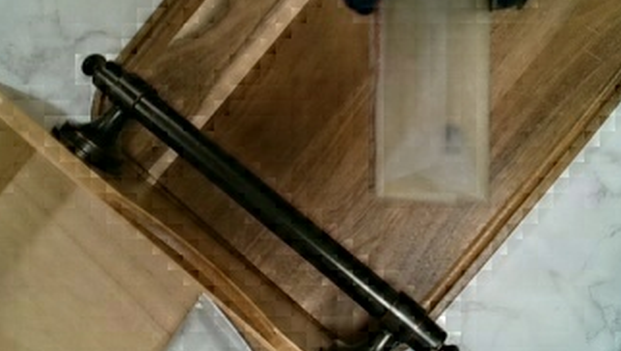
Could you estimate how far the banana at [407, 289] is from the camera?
I don't see a banana.
